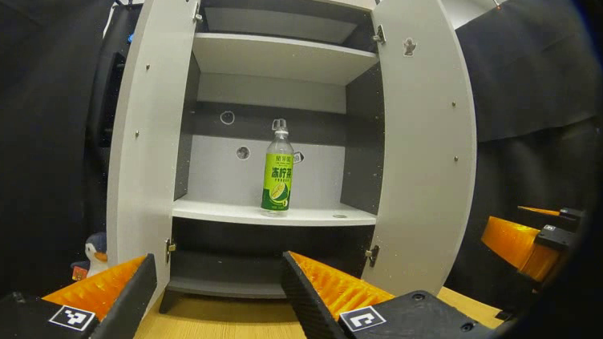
> From where this photo was taken, how far away is pixel (x=435, y=147)? Answer in centimeters.
Around 40.3 cm
> Give me the direct distance from pixel (x=297, y=223) to pixel (x=314, y=31). Answer in centimeters.
Around 62.1 cm
> the depth at pixel (x=102, y=165)? Answer in centimeters.
Around 78.4 cm
